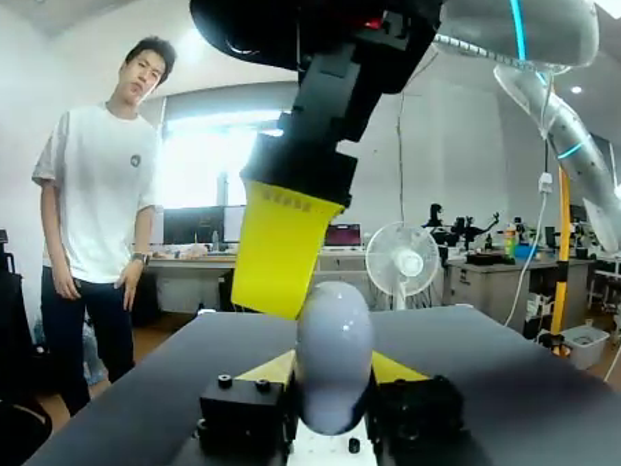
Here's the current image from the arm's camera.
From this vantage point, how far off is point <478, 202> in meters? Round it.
about 2.8 m
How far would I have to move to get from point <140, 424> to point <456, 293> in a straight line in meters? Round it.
about 1.8 m
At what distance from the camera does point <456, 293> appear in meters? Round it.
about 1.6 m
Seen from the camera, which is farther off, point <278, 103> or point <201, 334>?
point <278, 103>
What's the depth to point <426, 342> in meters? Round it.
about 0.5 m
